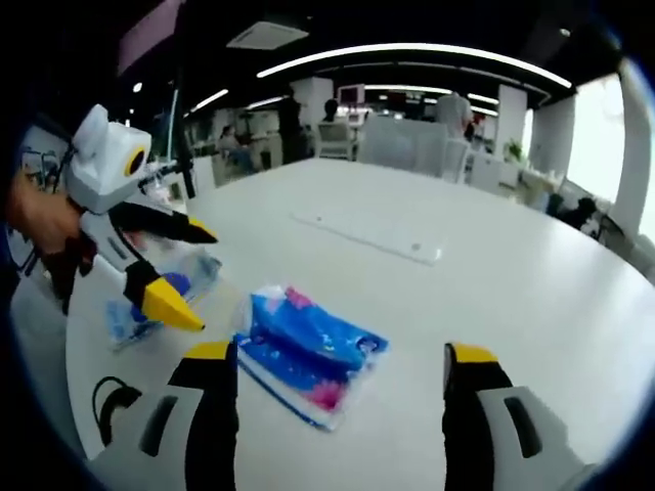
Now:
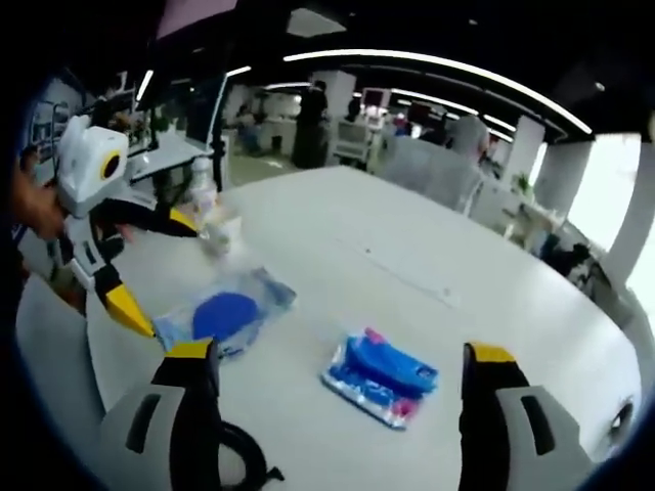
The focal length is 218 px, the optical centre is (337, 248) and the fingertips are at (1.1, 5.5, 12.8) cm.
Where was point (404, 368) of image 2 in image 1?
[337, 339]
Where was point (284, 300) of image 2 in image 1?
[210, 271]
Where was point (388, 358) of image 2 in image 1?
[312, 325]
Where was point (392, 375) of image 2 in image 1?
[314, 349]
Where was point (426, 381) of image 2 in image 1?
[367, 356]
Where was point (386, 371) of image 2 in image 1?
[305, 343]
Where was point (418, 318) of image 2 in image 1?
[370, 279]
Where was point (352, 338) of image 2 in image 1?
[261, 298]
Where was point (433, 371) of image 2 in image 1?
[382, 343]
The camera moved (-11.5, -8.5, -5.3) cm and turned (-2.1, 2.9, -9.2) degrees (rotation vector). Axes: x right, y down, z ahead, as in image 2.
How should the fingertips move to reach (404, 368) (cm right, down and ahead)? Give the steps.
In image 1: (337, 339)
Lens distortion: too large to triangulate
Estimated depth ≈ 25.0 cm
Right of the camera ≈ 9.0 cm
Down from the camera ≈ 16.1 cm
From the fingertips = (right, down, depth) − fingertips = (9.0, 16.1, 25.0) − (1.1, 5.5, 12.8) = (7.9, 10.6, 12.2) cm
Between the fingers? no
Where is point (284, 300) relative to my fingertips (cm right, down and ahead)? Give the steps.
In image 1: (210, 271)
Lens distortion: too large to triangulate
Estimated depth ≈ 31.7 cm
Right of the camera ≈ -8.1 cm
Down from the camera ≈ 7.8 cm
From the fingertips = (right, down, depth) − fingertips = (-8.1, 7.8, 31.7) − (1.1, 5.5, 12.8) = (-9.2, 2.3, 18.9) cm
Between the fingers? no
